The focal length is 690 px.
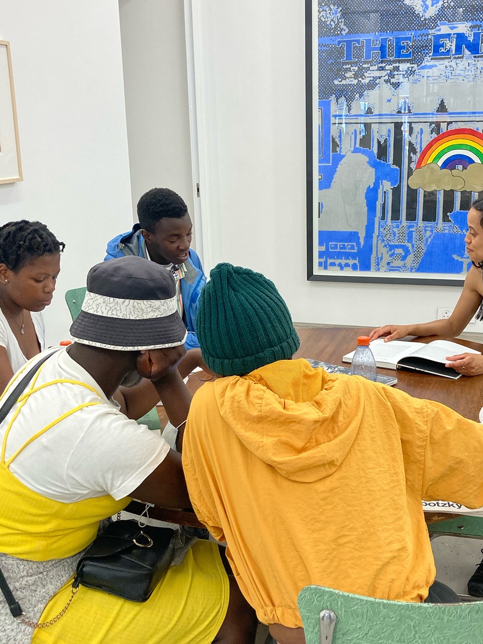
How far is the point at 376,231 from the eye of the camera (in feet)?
15.9

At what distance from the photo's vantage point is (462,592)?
2302 millimetres

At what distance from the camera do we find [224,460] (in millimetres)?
1138

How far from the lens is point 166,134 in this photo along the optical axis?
5337 mm

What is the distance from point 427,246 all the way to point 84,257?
2.35 meters

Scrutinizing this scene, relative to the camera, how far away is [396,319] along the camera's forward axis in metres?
5.00

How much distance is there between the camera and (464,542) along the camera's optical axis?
2.59 m

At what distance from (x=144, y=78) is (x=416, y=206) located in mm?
2275

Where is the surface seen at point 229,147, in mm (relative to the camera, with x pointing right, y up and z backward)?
(-87, 1281, -5127)

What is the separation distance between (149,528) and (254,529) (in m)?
0.34

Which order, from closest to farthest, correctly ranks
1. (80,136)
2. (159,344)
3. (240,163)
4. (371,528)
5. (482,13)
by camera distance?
(371,528) → (159,344) → (80,136) → (482,13) → (240,163)

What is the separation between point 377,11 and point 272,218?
60.4 inches

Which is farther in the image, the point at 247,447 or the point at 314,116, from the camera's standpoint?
the point at 314,116

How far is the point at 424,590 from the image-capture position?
1123 mm

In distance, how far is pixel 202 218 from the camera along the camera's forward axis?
17.3 ft

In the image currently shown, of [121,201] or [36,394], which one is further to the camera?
[121,201]

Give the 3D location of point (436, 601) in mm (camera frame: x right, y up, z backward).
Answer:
(366, -526, -1266)

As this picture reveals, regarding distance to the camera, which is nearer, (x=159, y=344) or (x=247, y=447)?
(x=247, y=447)

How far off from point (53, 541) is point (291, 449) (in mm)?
527

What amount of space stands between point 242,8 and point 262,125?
0.79 metres

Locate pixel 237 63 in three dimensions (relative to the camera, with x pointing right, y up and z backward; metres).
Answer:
(-0.03, 1.83, -4.98)

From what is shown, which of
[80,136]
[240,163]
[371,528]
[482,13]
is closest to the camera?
[371,528]

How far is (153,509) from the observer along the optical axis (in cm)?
150
